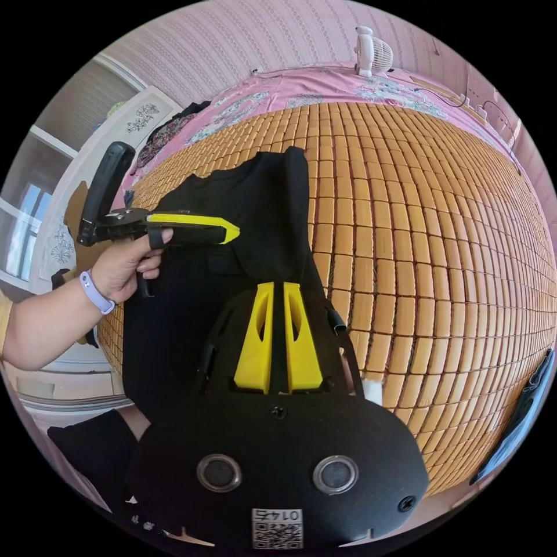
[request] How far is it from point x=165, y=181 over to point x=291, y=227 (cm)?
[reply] The distance is about 50.2 cm.
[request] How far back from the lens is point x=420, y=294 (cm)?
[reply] It's roughly 13.2 cm from the lens.
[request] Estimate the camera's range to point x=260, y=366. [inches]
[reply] Somewhere near 2.5 in.
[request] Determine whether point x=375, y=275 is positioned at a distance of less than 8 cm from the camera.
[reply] no
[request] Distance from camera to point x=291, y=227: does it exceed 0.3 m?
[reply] no
